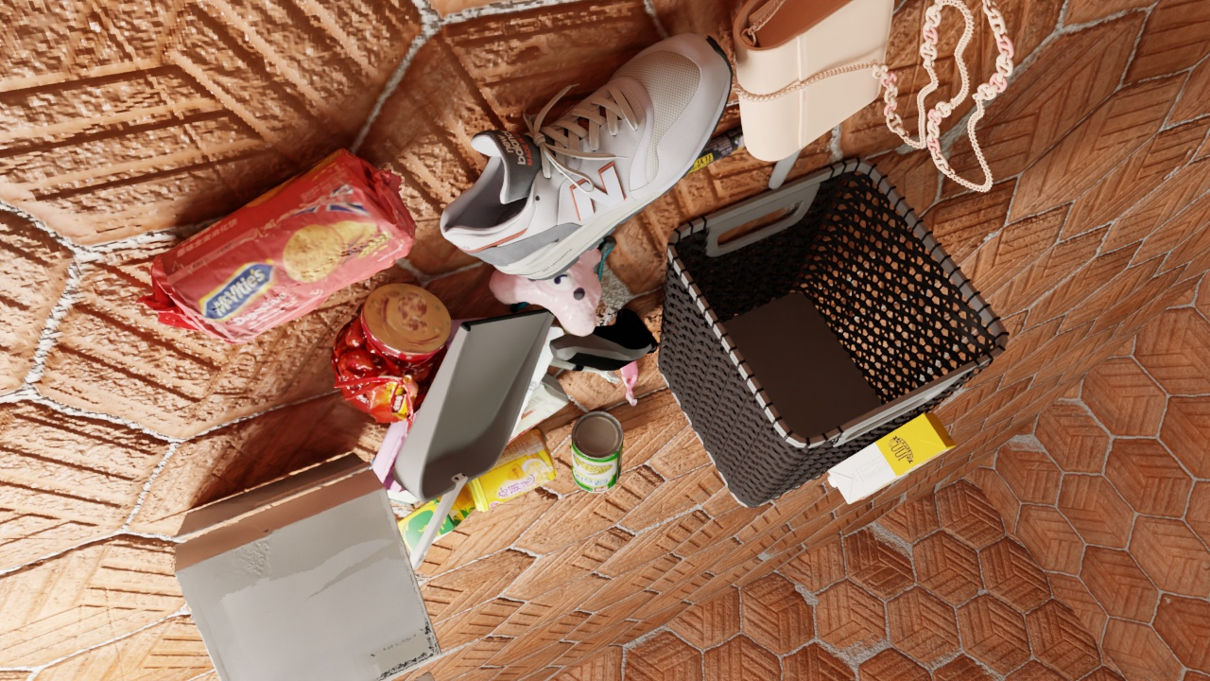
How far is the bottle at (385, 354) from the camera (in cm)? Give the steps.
Edges: (417, 285), (360, 410)
Real size ≈ 11.1 cm
Size in pixels = √((417 - 360)² + (410 - 285)²) = 137 px
Focal length ≈ 870 px
Distance from the camera = focal length · real size / size in pixels = 870 · 11.1 / 137 = 70.5 cm
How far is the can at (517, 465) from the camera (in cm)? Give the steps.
Edges: (468, 489), (549, 451)
Real size ≈ 10.7 cm
Size in pixels = √((549 - 468)² + (489 - 451)²) = 89 px
Distance from the camera = focal length · real size / size in pixels = 870 · 10.7 / 89 = 104.6 cm
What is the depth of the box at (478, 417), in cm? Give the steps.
Edges: (518, 314), (429, 499)
Real size ≈ 20.0 cm
Size in pixels = √((518 - 429)² + (499 - 314)²) = 205 px
Distance from the camera = focal length · real size / size in pixels = 870 · 20.0 / 205 = 84.9 cm
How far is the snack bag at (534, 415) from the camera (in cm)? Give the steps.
Edges: (395, 503), (561, 386)
Real size ≈ 22.3 cm
Size in pixels = √((561 - 395)² + (503 - 386)²) = 203 px
Distance from the camera = focal length · real size / size in pixels = 870 · 22.3 / 203 = 95.6 cm
